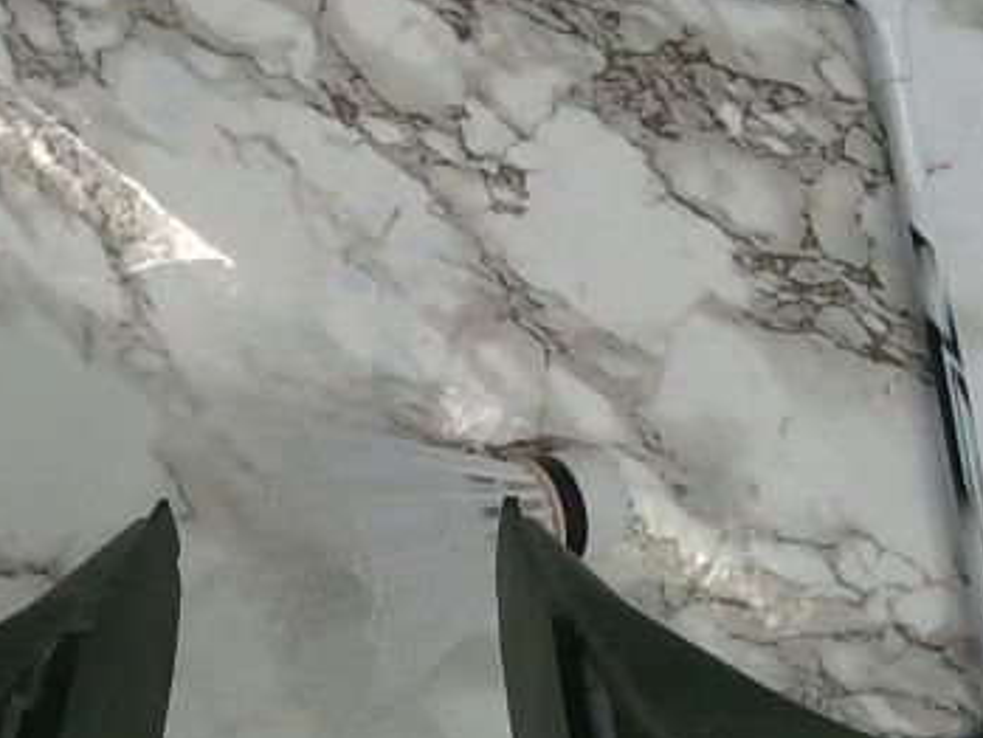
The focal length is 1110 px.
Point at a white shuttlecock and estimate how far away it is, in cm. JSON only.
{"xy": [381, 519], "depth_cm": 25.8}
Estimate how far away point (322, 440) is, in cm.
25.6
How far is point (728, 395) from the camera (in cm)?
27.0
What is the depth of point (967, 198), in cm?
27.7
